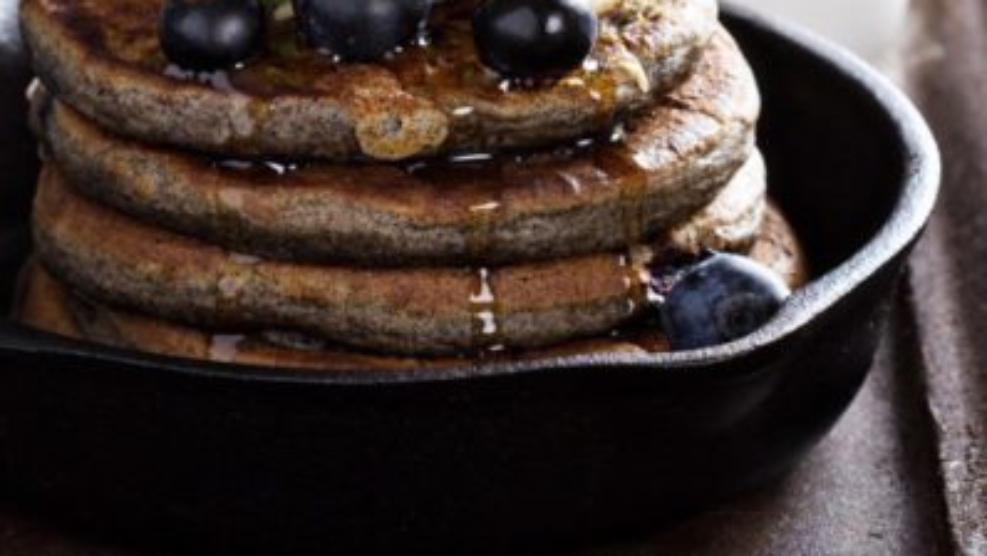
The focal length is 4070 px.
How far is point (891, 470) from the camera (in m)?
0.50
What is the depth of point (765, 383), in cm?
46.7
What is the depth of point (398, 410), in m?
0.45
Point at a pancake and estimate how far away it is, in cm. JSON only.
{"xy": [336, 358], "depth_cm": 48.3}
